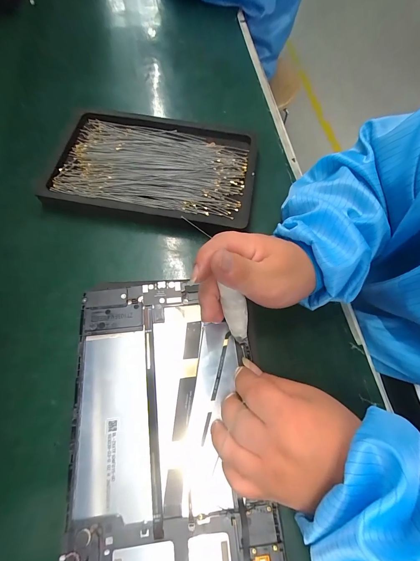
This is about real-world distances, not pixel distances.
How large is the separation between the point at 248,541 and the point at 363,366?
17.4cm

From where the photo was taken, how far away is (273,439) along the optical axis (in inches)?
6.85

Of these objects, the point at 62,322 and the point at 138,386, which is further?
the point at 62,322

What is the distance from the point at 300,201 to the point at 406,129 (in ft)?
0.323

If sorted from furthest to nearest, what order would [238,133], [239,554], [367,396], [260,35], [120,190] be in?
[260,35]
[238,133]
[120,190]
[367,396]
[239,554]

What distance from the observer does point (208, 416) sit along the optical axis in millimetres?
220

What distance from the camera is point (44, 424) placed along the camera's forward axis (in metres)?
0.235

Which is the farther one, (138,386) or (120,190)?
(120,190)

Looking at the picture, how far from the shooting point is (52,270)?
289 mm

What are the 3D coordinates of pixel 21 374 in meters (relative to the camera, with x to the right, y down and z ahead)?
(-0.173, 0.087, 0.249)

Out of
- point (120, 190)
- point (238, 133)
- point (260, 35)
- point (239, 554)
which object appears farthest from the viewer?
point (260, 35)

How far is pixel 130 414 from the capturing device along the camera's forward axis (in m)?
0.218

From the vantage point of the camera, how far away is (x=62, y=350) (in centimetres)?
26.0

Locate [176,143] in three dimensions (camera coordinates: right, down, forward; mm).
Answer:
(-43, -176, 348)

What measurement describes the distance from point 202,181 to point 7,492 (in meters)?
0.341

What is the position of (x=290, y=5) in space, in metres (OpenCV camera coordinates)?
(0.193, -0.662, 0.651)

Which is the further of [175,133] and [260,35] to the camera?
[260,35]

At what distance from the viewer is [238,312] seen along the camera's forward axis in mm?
215

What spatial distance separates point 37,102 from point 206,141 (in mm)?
710

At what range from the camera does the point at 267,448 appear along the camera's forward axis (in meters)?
0.174

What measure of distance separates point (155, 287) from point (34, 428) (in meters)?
0.159

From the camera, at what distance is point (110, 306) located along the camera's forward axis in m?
0.251

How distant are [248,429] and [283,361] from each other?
0.332ft
